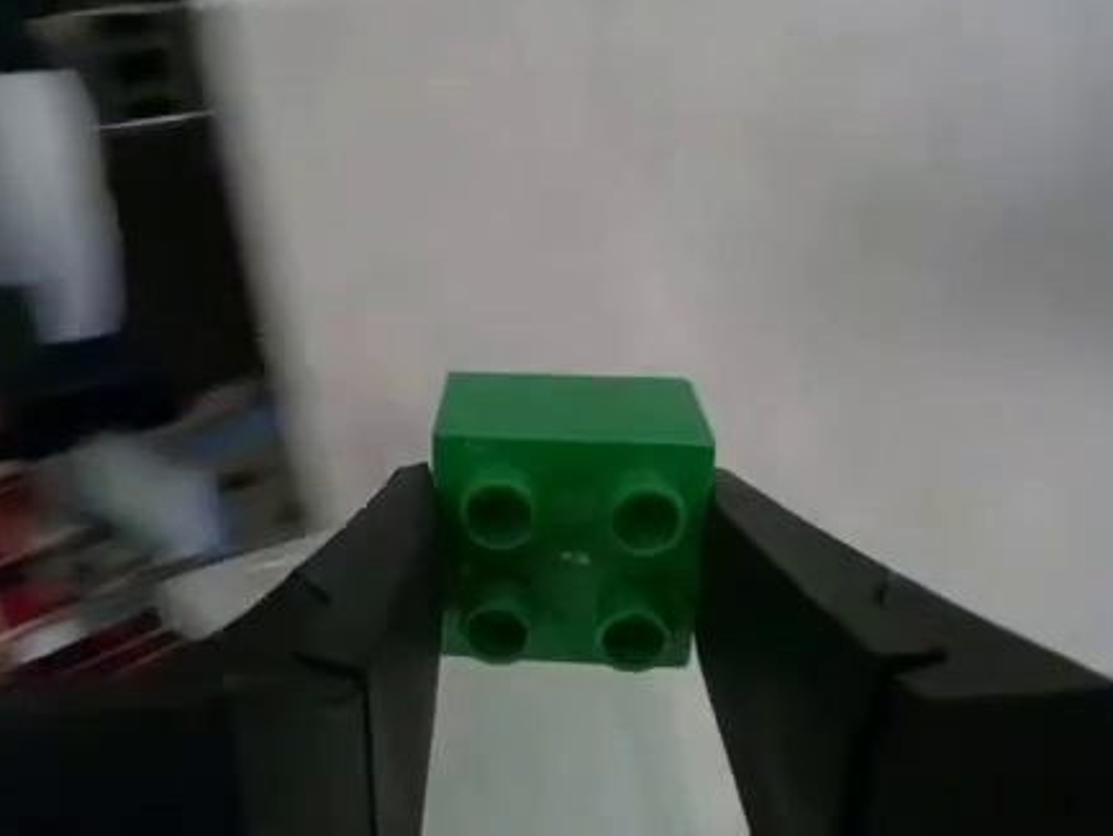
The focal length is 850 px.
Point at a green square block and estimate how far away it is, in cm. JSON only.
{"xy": [575, 455], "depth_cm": 9.3}
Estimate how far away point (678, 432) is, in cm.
9.4
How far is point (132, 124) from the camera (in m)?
0.335
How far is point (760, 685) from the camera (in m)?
0.081
